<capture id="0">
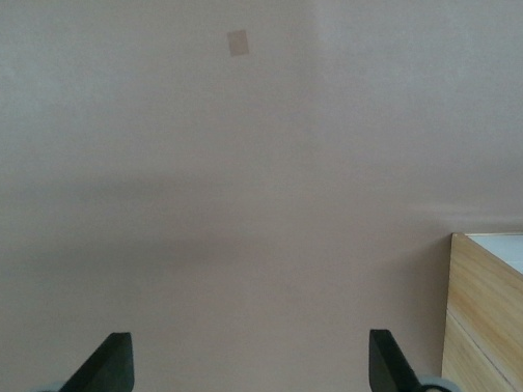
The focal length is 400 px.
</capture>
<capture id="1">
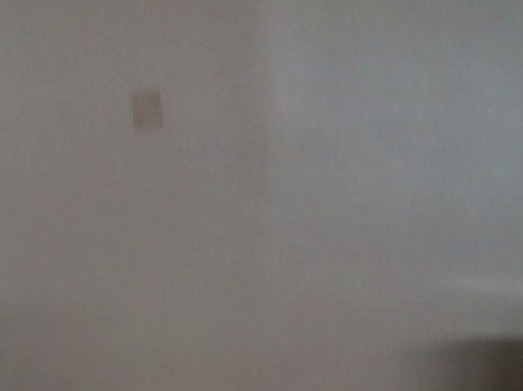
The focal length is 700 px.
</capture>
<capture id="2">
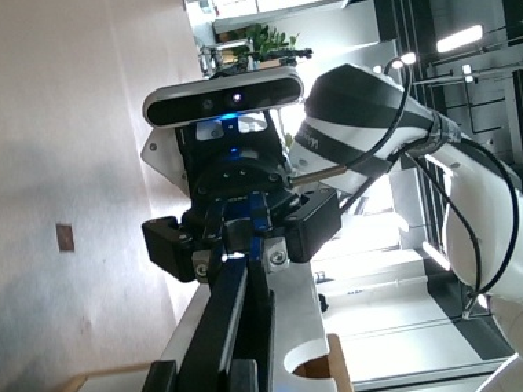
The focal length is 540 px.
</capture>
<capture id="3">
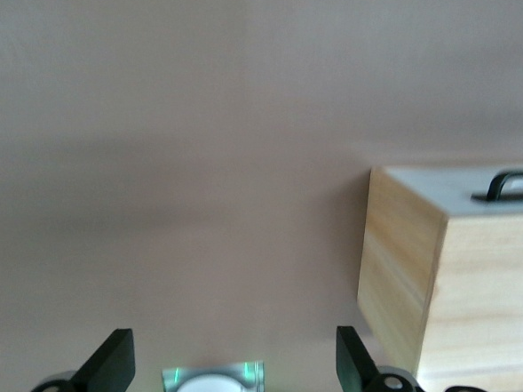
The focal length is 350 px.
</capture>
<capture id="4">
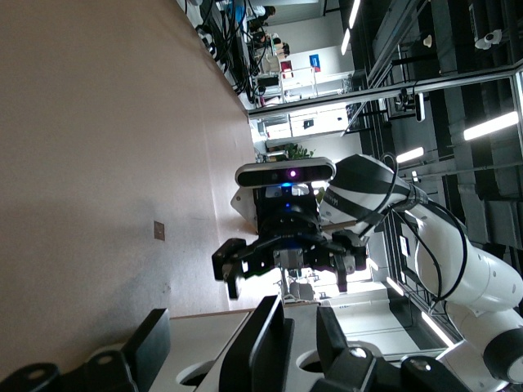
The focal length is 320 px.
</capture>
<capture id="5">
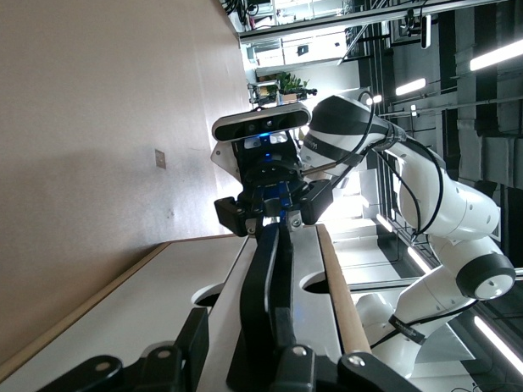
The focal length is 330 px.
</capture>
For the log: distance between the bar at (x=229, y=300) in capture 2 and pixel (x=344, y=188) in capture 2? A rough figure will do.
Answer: 319 mm
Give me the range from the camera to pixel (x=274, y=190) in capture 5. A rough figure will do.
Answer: 315 mm
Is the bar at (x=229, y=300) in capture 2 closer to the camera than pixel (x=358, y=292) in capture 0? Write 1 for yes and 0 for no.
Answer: 1
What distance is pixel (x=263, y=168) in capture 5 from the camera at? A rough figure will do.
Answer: 314 mm
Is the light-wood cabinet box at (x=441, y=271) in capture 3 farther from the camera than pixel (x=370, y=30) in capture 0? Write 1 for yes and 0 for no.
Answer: 0
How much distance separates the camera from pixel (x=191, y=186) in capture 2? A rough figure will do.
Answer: 342 mm
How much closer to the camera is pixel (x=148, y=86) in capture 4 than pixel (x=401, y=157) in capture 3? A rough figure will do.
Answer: 84 mm
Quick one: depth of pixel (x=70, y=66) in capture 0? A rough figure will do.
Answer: 521 mm
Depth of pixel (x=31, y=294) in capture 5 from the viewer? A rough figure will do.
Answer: 213 mm
